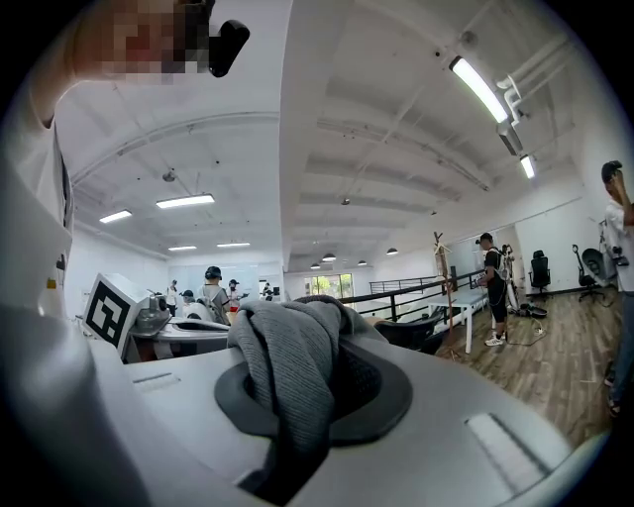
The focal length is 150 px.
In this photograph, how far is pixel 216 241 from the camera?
5837 millimetres

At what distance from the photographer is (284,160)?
1001 mm

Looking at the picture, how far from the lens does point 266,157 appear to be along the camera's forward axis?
2.513 meters

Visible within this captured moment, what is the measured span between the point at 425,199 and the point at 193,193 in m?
7.134

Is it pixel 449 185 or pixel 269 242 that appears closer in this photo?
pixel 449 185

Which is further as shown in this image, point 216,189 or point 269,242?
point 269,242

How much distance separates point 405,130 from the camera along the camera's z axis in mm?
1778

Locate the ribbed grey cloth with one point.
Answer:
(289,382)

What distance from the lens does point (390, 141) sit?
196.2cm

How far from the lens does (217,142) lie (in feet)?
6.209

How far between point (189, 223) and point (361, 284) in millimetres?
7838

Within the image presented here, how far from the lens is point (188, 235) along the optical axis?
17.287ft

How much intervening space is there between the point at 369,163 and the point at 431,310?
122.57 inches

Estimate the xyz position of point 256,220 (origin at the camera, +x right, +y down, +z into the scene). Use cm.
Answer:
(-219.7, -128.8, 508.6)

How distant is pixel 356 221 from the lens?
19.021 feet

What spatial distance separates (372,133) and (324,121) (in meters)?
0.776

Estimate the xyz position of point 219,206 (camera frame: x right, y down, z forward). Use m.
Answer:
(-2.905, -1.478, 3.871)

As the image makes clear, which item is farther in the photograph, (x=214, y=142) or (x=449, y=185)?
(x=449, y=185)
